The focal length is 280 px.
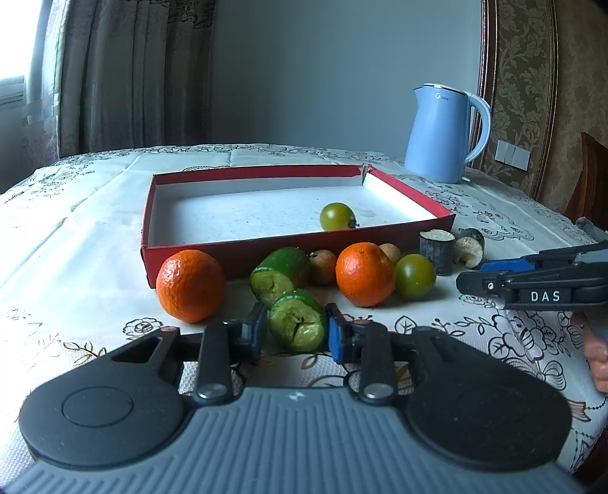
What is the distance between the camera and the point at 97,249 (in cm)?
21.5

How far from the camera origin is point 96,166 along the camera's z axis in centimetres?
45.1

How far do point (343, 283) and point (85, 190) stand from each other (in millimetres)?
398

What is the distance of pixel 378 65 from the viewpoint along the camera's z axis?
100.9cm

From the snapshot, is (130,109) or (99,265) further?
(130,109)

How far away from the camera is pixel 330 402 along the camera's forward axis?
5.7 centimetres

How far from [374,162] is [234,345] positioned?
2.096 ft

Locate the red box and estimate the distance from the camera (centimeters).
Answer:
(243, 262), 19.5 centimeters

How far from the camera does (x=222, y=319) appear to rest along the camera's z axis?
16.5 cm

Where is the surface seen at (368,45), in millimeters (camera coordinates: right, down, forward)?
(310, -847, 980)

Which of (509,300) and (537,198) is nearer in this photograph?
(509,300)

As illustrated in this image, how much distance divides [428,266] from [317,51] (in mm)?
1213

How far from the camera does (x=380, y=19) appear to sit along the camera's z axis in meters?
0.908

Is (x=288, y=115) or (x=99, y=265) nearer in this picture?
(x=99, y=265)

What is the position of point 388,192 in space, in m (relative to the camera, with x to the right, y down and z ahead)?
(0.133, -0.071, 0.390)

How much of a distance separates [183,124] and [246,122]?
30.1 cm

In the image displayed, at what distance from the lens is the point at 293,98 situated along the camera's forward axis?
1165 mm

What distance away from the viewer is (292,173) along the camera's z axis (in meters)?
0.389
